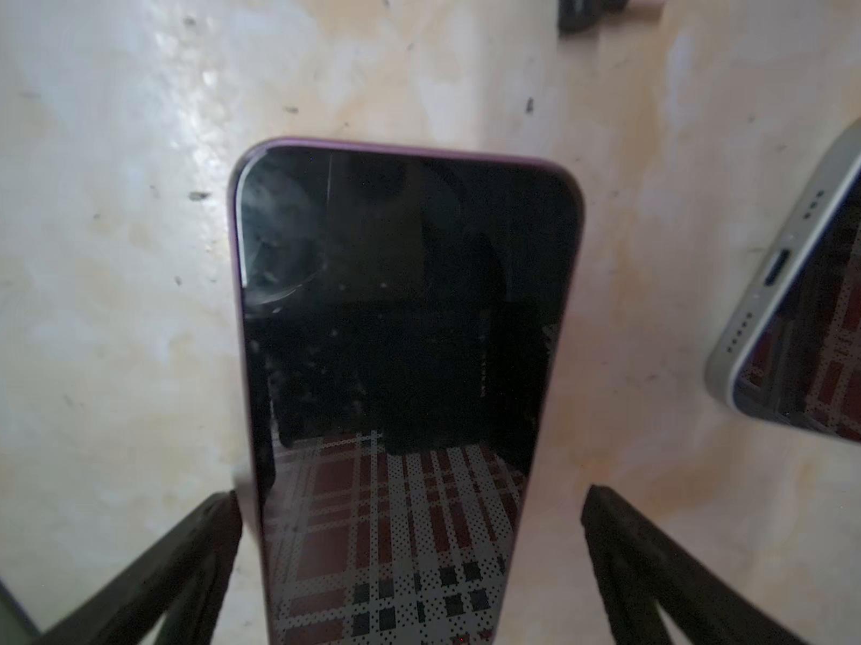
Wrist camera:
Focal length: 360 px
- finger-to-phone at (408, 251) gap (cm): 6.6
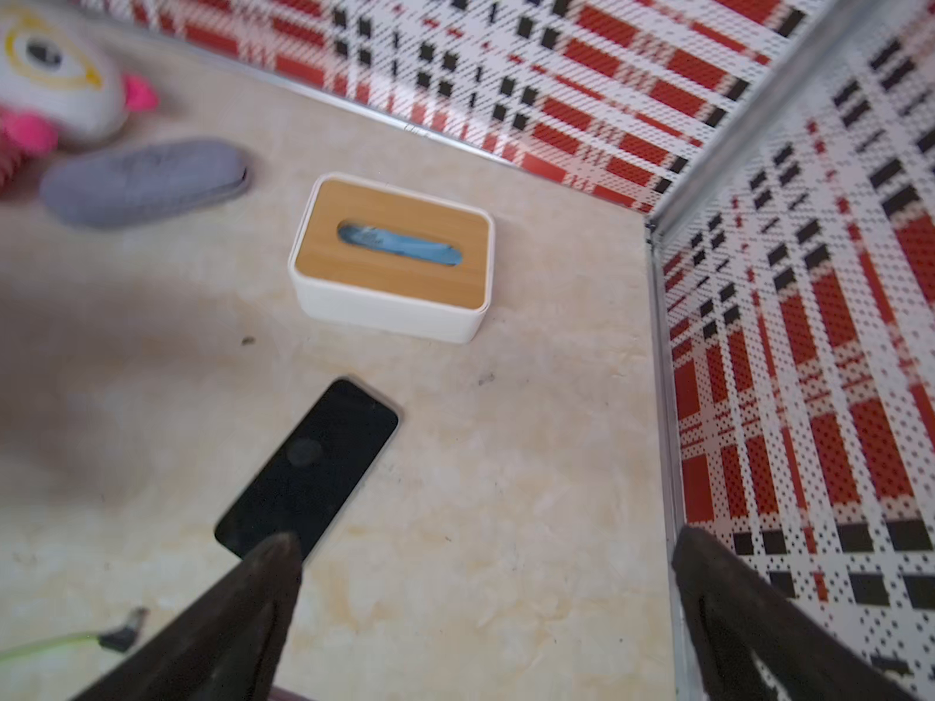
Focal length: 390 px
- finger-to-phone gap (cm): 27.2
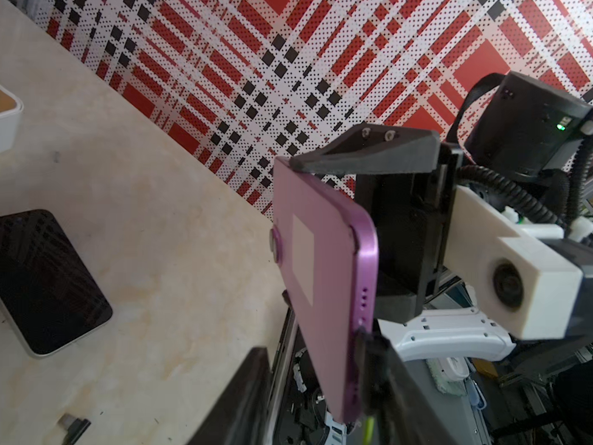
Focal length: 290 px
- finger-to-purple-edged phone gap (cm): 4.0
